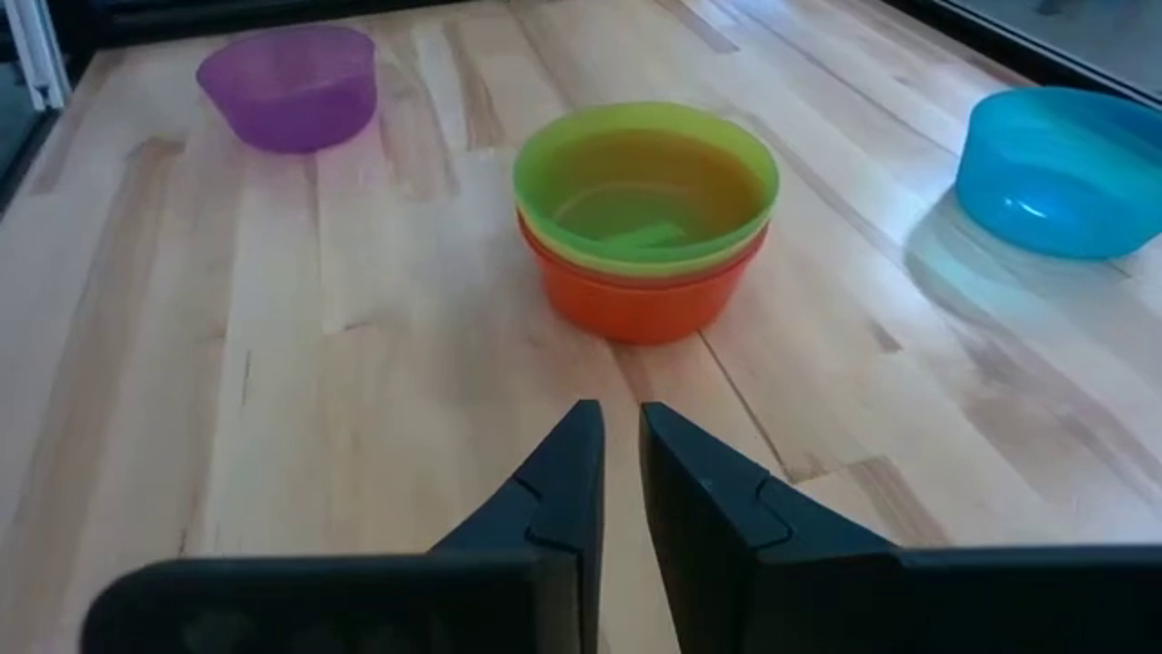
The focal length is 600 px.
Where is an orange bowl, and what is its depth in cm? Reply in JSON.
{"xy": [643, 317], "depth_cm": 26.5}
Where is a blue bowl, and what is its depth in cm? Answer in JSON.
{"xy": [1059, 178], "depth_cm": 36.9}
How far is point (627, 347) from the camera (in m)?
0.28
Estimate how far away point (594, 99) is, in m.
0.46
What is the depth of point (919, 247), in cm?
33.2
